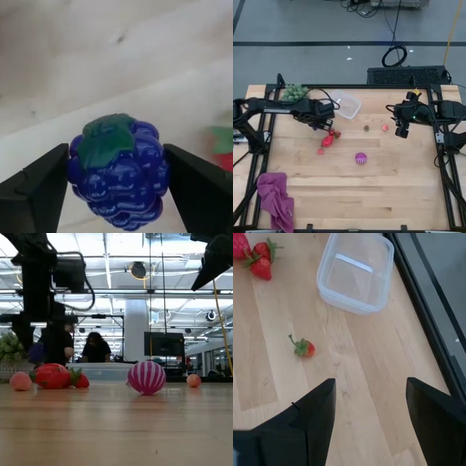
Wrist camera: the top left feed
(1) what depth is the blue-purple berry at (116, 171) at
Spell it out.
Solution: Eight centimetres.
